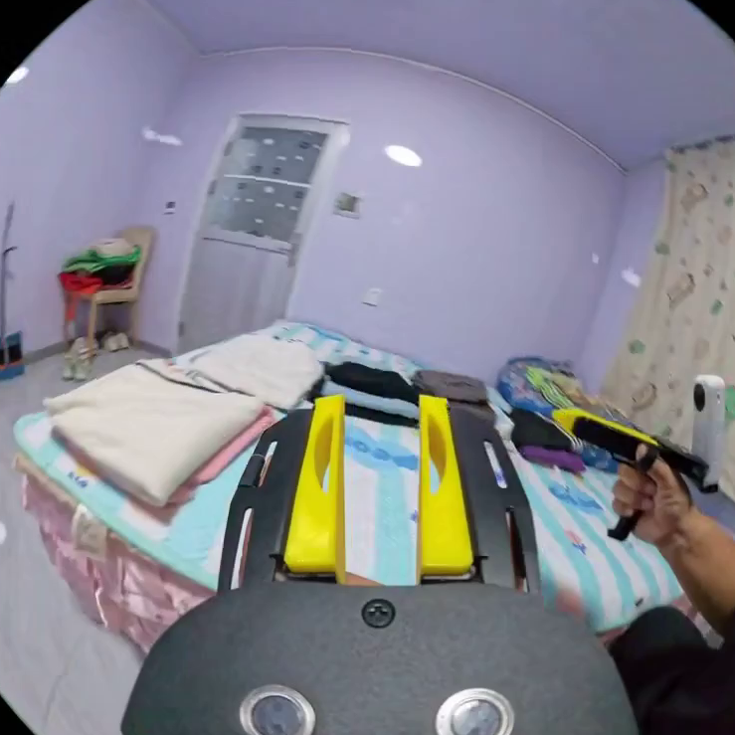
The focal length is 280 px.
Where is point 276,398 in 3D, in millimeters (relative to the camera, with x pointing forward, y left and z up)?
(769, 257, -83)

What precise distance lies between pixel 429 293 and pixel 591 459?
1515mm

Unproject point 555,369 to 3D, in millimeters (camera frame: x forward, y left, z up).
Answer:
(1807, -1400, 15)

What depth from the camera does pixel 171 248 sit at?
2.03 meters

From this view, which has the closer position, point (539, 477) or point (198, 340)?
point (539, 477)

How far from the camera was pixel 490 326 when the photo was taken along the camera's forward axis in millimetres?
2013

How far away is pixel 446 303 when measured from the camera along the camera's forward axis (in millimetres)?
2015

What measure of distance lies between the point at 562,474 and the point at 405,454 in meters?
0.72

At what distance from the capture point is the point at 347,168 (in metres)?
1.83

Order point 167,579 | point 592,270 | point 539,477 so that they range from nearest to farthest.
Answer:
point 167,579 → point 539,477 → point 592,270

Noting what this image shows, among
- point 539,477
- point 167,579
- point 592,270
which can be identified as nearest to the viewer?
point 167,579

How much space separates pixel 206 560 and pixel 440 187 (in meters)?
2.32

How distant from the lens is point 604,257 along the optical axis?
1749mm

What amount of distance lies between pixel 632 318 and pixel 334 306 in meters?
2.16

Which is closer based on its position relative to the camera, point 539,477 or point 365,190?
point 539,477

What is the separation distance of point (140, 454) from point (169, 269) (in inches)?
95.19

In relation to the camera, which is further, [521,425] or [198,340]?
[198,340]

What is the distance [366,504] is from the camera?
0.52 metres

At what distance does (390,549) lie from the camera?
1.369 feet

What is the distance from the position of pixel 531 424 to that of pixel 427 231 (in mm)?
1515

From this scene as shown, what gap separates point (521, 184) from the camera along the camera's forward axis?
171.3 centimetres

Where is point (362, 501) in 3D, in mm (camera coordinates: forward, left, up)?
(527, 13, -271)

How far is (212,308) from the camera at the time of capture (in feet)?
7.26
